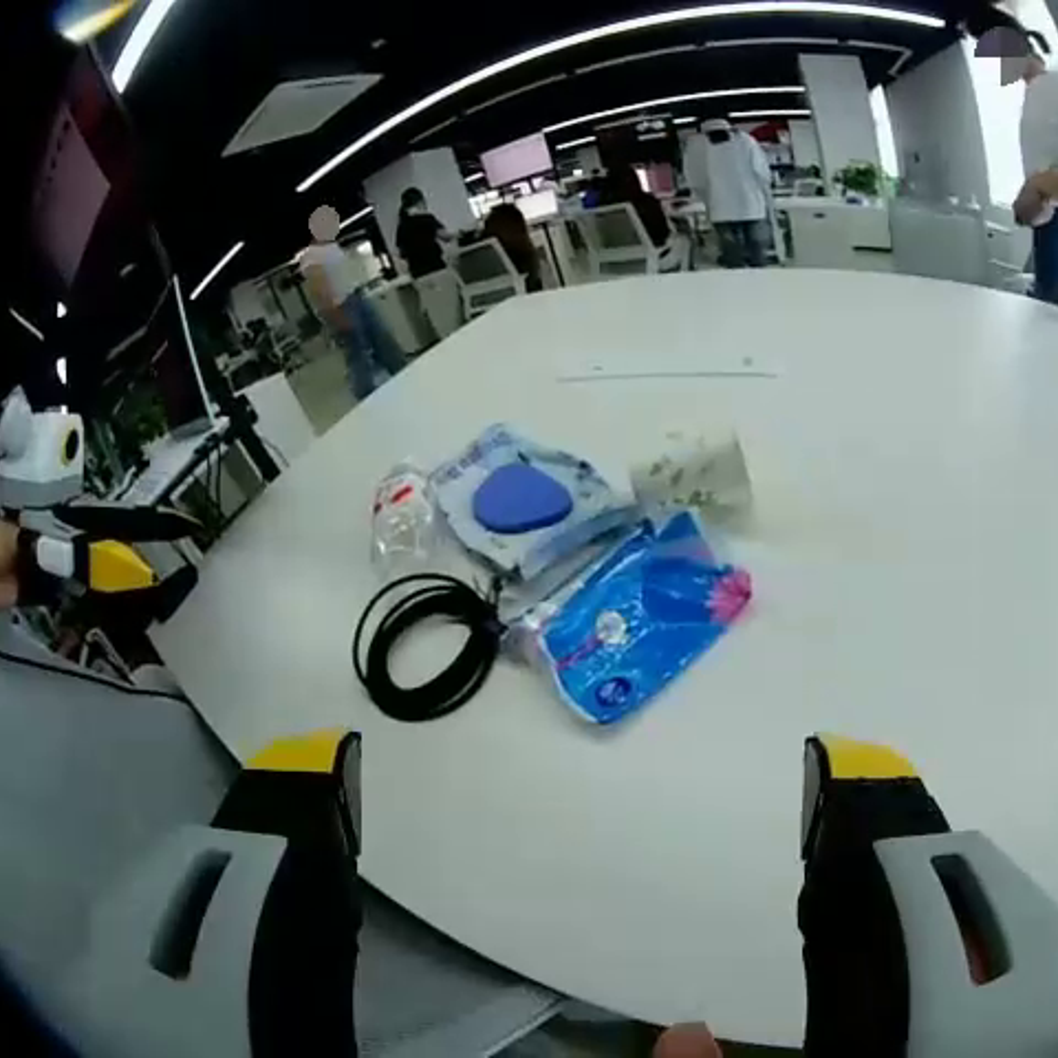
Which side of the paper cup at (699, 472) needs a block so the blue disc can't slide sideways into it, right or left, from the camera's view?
left

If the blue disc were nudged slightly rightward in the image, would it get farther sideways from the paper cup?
no

